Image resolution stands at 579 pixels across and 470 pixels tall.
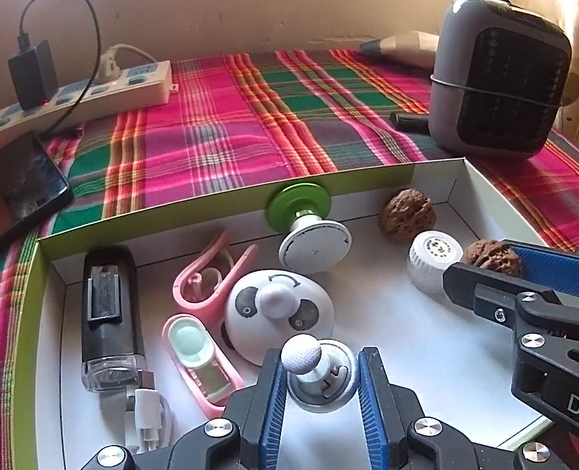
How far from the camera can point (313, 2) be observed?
0.437 metres

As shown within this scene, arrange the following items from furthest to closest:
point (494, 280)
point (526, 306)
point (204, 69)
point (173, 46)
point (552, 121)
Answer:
point (173, 46) → point (204, 69) → point (552, 121) → point (494, 280) → point (526, 306)

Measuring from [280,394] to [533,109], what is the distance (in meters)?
0.274

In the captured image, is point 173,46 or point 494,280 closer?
point 494,280

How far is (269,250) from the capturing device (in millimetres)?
181

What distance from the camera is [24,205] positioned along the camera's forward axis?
0.662ft

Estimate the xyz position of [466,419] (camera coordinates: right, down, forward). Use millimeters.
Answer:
(72, 75, 119)

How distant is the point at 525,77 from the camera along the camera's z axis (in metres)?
0.206

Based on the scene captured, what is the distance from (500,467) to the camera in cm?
5.5

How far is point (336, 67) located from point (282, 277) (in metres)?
0.353

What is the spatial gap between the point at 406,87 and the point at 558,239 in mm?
250

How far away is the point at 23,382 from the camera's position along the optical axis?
0.319ft

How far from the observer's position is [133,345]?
0.414 feet

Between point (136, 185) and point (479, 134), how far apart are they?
252mm

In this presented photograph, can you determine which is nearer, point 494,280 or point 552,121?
point 494,280

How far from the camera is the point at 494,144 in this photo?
0.245 metres

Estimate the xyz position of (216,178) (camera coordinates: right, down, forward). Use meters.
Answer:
(-0.048, -0.037, 0.230)

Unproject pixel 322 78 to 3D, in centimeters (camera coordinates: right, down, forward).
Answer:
(3.3, -17.7, 37.5)

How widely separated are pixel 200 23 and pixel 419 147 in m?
0.352

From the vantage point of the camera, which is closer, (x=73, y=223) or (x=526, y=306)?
(x=526, y=306)

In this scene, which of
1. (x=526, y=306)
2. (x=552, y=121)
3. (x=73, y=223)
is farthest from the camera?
(x=552, y=121)

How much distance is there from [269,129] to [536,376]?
0.832ft

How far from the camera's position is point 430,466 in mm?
61
